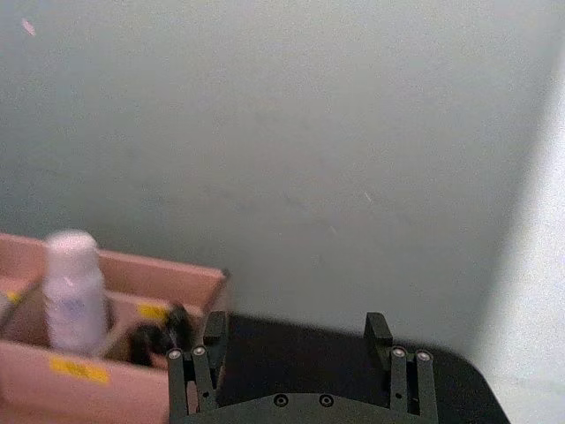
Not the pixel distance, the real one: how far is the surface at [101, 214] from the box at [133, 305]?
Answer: ~23.1 centimetres
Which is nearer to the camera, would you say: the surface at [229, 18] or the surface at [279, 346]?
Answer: The surface at [229, 18], I think.
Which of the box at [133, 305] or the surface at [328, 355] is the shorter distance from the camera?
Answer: The closer one is the box at [133, 305].
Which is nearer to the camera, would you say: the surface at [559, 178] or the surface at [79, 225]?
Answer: The surface at [559, 178] is closer.
